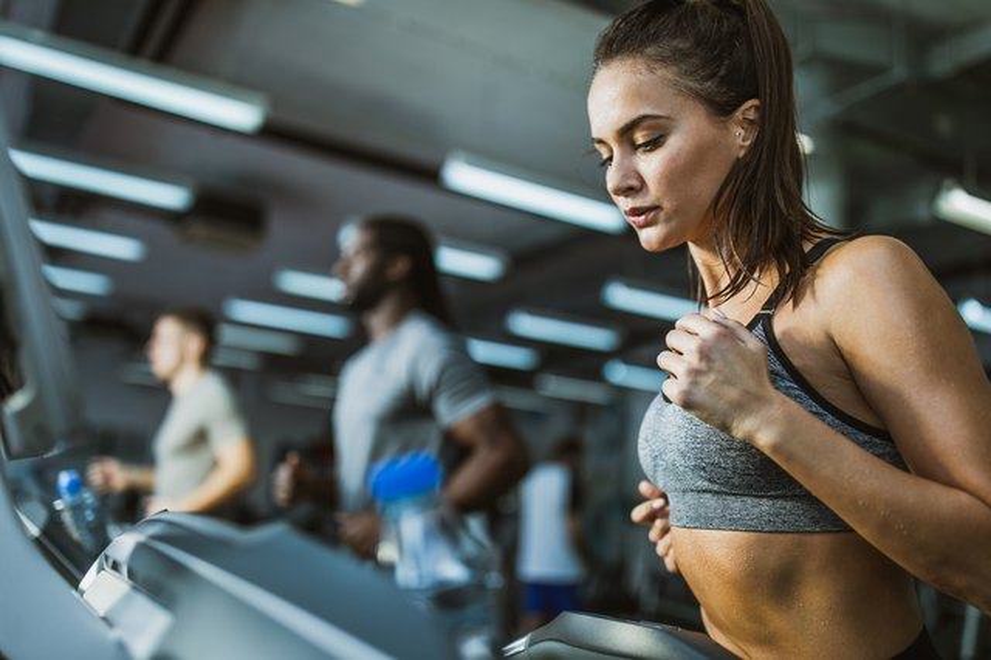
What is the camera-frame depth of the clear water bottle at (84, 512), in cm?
62.2
